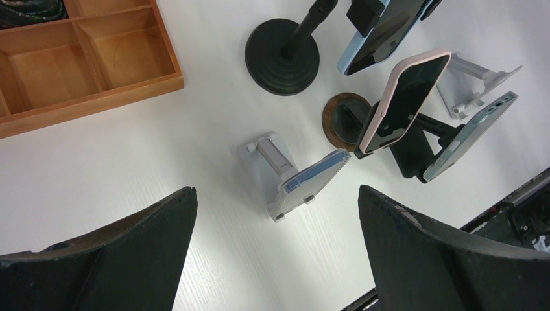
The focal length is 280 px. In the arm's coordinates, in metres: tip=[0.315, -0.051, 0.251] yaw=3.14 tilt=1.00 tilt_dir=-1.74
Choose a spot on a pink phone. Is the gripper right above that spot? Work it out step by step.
Pink phone: at (417, 71)
Spot straight below the gripper: (232, 186)
Offset right in the picture ≈ 0.174 m
Offset up in the picture ≈ 0.117 m
Picture right, in the arm's axes = (cos(yaw), sin(yaw)) = (cos(3.14), sin(3.14)) = (-1.000, 0.002)
Picture up, in the arm's axes = (-sin(yaw), cos(yaw)) = (-0.002, -1.000)
Move = offset right × picture right + offset up × picture up = 0.174 × (-1.000, 0.002) + 0.117 × (-0.002, -1.000) = (-0.174, -0.117) m
Target = tip + move = (0.315, -0.051) + (-0.174, -0.117) = (0.141, -0.168) m
Length of the move = √((-0.174)² + (-0.117)²) = 0.210 m
Lined up (within 0.02 m)? 0.210 ≥ 0.02, so no
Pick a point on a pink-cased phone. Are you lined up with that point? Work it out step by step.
Pink-cased phone: at (438, 53)
Spot straight below the gripper: (232, 186)
Offset right in the picture ≈ 0.193 m
Offset up in the picture ≈ 0.135 m
Picture right, in the arm's axes = (cos(yaw), sin(yaw)) = (cos(3.14), sin(3.14)) = (-1.000, 0.002)
Picture up, in the arm's axes = (-sin(yaw), cos(yaw)) = (-0.002, -1.000)
Move = offset right × picture right + offset up × picture up = 0.193 × (-1.000, 0.002) + 0.135 × (-0.002, -1.000) = (-0.193, -0.135) m
Target = tip + move = (0.315, -0.051) + (-0.193, -0.135) = (0.122, -0.186) m
Length of the move = √((-0.193)² + (-0.135)²) = 0.236 m
Lined up (within 0.02 m)? 0.236 ≥ 0.02, so no
